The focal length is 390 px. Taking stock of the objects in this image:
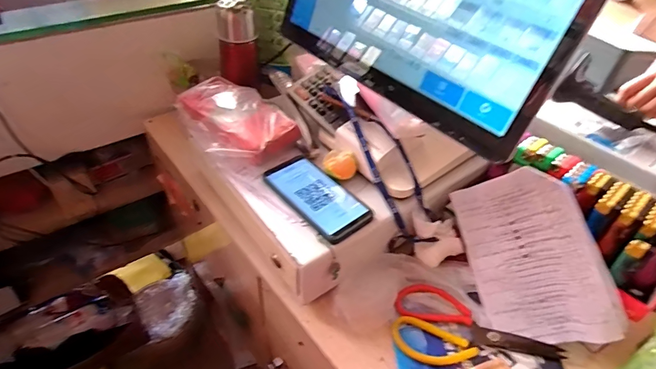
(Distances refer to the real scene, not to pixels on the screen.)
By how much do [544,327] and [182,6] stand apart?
0.778 m

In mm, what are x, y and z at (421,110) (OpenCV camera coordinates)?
(102, -81, 428)

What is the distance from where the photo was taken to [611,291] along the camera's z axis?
16.66 inches

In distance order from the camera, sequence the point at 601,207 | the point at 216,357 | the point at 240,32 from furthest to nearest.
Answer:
1. the point at 216,357
2. the point at 240,32
3. the point at 601,207

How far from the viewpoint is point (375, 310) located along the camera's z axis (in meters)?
0.487

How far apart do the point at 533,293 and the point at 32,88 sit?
837 millimetres

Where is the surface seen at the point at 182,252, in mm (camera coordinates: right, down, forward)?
(-501, 235, 1348)

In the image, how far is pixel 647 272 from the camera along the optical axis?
1.451 ft

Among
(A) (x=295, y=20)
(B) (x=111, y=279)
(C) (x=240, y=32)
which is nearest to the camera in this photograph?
(A) (x=295, y=20)

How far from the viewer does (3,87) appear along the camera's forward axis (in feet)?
2.112

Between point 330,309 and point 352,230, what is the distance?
10.3 cm

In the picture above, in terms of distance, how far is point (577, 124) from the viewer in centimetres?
86.9

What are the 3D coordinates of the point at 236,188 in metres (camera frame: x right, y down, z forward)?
(-0.124, 0.006, 0.531)

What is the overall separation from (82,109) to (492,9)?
1141 mm

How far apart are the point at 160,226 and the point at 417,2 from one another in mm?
1106

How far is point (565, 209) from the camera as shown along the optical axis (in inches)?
17.75

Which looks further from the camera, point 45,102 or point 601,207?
point 45,102

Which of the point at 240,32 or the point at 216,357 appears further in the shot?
the point at 216,357

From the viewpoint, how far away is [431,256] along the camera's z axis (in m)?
0.526

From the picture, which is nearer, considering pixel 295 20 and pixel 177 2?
pixel 295 20

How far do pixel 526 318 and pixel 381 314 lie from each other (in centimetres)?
17.9

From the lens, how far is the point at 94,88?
2.369 feet

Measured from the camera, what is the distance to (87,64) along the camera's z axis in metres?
0.689
